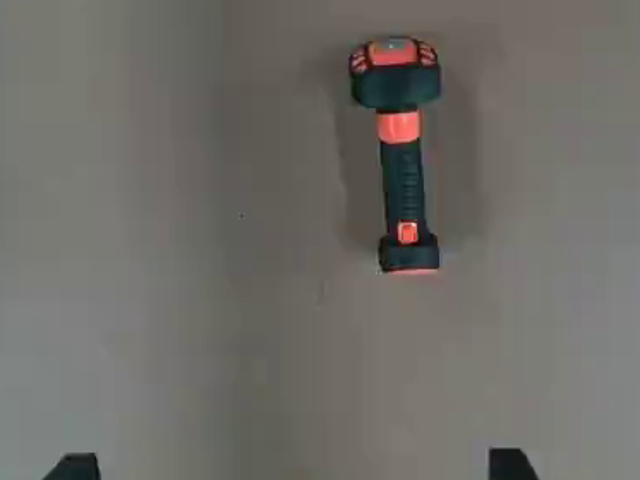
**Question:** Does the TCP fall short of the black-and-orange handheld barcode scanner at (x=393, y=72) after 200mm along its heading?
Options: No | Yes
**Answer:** Yes

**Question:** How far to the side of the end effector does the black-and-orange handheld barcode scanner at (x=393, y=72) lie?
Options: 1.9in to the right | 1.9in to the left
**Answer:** 1.9in to the right

